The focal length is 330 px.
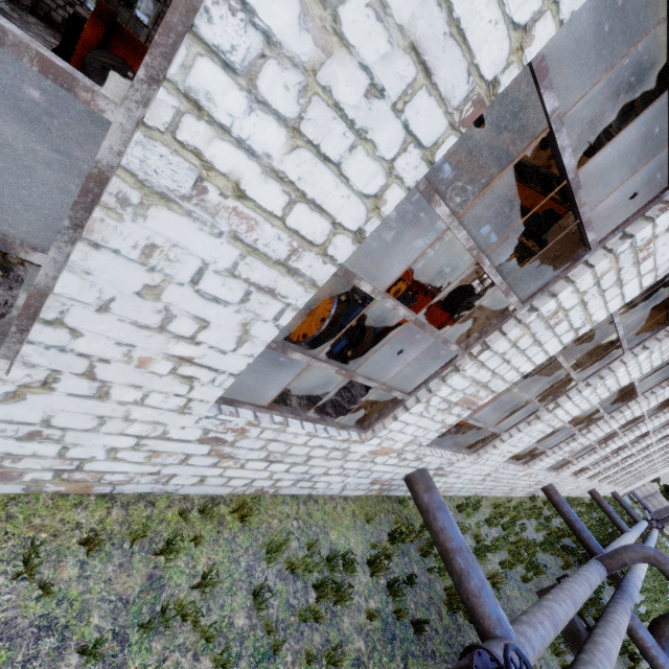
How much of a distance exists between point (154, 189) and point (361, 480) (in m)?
6.24

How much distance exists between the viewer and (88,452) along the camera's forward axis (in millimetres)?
3410

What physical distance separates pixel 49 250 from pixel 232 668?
181 inches

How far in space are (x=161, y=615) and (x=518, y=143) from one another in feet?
69.7

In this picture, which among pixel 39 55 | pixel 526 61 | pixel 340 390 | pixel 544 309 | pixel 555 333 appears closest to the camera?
pixel 39 55

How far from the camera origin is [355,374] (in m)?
4.32

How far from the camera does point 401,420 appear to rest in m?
5.38

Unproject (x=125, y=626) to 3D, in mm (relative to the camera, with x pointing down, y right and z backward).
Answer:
(2943, -2100, -3369)

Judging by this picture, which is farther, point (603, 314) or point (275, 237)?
point (603, 314)

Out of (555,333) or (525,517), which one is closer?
(555,333)

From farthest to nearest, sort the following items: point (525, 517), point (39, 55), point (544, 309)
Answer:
point (525, 517) → point (544, 309) → point (39, 55)

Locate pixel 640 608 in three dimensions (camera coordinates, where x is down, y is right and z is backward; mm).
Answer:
(13215, 14725, -16109)

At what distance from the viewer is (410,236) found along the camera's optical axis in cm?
2570

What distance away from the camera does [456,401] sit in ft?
18.3

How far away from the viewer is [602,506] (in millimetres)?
23422

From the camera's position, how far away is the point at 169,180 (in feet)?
6.50

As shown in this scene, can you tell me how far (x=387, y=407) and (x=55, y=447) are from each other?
4.14 meters

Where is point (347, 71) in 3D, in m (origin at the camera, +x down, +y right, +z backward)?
(-1.49, 0.07, -1.90)

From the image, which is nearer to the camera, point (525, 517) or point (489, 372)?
point (489, 372)

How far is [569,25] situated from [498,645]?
8.13m

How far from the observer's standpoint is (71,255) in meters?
2.09

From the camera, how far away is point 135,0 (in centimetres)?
2958

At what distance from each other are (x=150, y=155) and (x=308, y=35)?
1061mm
